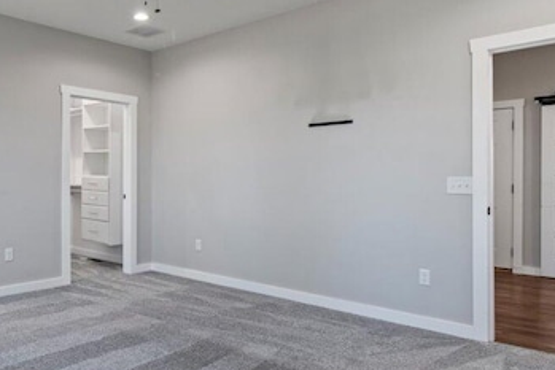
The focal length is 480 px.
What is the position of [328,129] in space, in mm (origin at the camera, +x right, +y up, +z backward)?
(425, 502, -4547)

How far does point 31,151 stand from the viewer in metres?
4.57

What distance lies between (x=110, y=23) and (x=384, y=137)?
288 centimetres

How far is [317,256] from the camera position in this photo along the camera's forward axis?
15.0 ft

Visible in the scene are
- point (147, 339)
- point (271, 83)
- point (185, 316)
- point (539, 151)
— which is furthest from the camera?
point (539, 151)

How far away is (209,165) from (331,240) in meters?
1.69

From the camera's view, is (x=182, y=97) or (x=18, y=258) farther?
(x=182, y=97)

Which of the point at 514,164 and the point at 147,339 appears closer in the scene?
the point at 147,339

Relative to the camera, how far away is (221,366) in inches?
115

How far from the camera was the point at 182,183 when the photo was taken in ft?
18.5

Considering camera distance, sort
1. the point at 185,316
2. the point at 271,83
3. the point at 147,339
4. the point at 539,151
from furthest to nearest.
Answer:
the point at 539,151 > the point at 271,83 > the point at 185,316 > the point at 147,339

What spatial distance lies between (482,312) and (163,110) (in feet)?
13.0

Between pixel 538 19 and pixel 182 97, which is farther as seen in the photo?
pixel 182 97

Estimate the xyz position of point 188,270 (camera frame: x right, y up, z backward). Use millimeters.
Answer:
(-1060, -1008, -5534)

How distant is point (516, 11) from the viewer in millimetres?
3701

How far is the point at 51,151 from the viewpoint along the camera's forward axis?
15.6 feet

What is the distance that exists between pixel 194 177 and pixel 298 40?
1.89 meters

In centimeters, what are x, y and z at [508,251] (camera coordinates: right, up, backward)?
(281, -85, -669)

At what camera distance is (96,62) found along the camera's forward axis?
5.21 m

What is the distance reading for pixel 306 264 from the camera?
464 centimetres

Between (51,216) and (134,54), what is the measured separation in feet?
7.33

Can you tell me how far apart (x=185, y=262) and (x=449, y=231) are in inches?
115

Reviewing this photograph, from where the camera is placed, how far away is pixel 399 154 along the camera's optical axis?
4.18 meters
